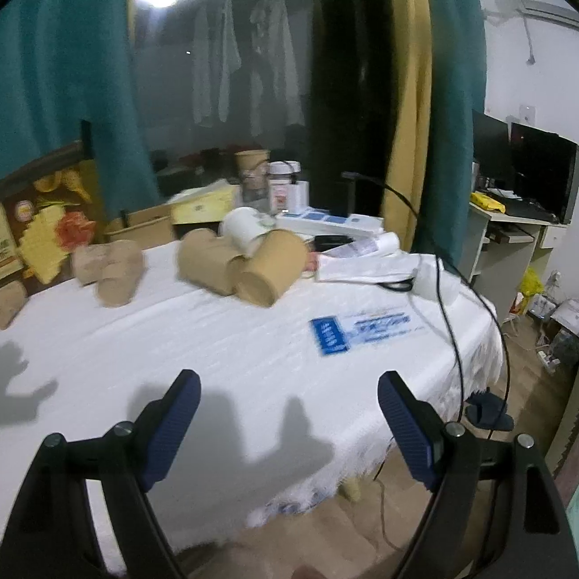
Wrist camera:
* **the brown paper cup at (277, 264) breadth:** 5 cm
* **the brown paper cup at (277, 264) tip-to-tip length:** 10 cm
